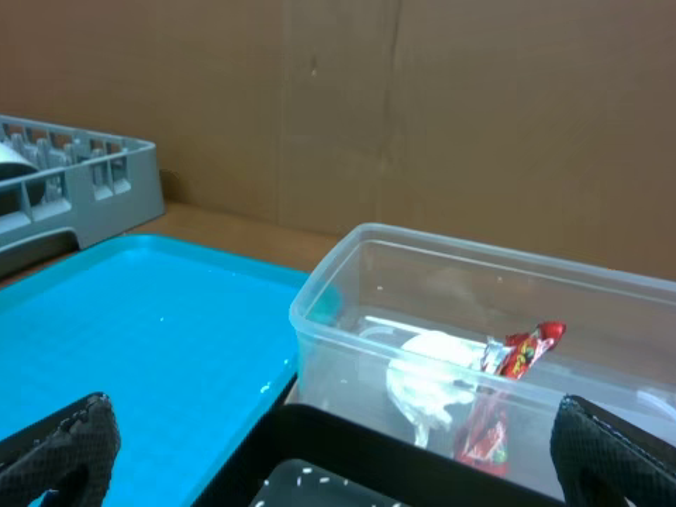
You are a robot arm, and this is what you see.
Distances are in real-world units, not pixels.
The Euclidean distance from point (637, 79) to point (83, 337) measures 60.0 centimeters.
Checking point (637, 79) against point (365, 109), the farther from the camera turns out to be point (365, 109).
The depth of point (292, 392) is 34.4 centimeters.
